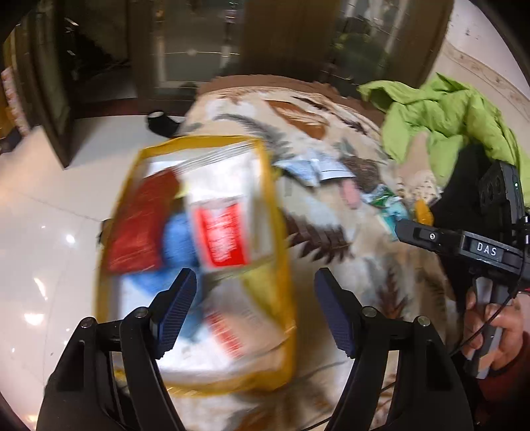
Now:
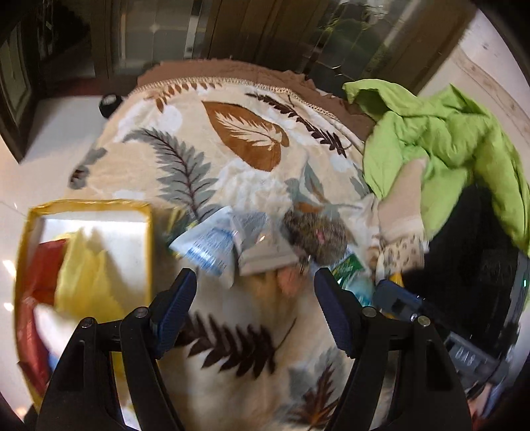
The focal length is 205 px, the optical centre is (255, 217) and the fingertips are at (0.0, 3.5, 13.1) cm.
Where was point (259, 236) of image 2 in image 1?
[328, 162]
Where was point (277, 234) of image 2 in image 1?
[338, 162]
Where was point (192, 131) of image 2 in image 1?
[264, 116]
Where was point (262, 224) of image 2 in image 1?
[328, 158]
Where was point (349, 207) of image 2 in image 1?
[377, 162]
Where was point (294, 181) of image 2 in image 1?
[339, 144]
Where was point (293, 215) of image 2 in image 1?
[344, 158]
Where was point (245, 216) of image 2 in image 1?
[317, 152]
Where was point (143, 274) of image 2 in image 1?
[259, 181]
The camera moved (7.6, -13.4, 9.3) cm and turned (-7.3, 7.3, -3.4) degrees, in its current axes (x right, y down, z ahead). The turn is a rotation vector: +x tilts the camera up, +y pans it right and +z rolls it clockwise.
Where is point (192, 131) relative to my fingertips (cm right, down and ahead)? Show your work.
In image 1: (264, 116)
Lens distortion: too large to triangulate
Depth by eye ~ 26.7 cm
Right of the camera ~ -9.1 cm
Down from the camera ~ -12.3 cm
Offset = (right, down, depth) - fingertips = (-9.1, -12.3, 26.7) - (0.0, 3.5, 13.1) = (-9.1, -15.8, 13.6) cm
Would closing now pinch that exact spot? no
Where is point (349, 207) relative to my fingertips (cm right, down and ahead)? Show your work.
In image 1: (377, 162)
Lens distortion: too large to triangulate
Depth by eye ~ 28.8 cm
Right of the camera ~ 14.4 cm
Down from the camera ~ -1.5 cm
Offset = (right, down, depth) - fingertips = (14.4, -1.5, 28.8) - (0.0, 3.5, 13.1) = (14.4, -5.0, 15.7) cm
Would closing now pinch that exact spot? no
